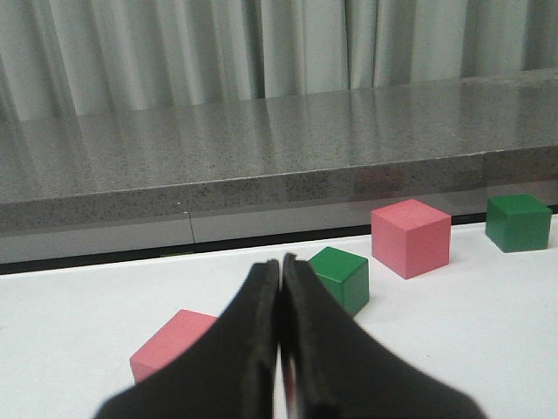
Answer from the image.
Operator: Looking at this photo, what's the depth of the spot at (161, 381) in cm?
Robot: 6.7 cm.
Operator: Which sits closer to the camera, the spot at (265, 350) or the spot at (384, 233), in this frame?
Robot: The spot at (265, 350).
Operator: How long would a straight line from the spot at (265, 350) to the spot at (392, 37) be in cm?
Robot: 113.2 cm.
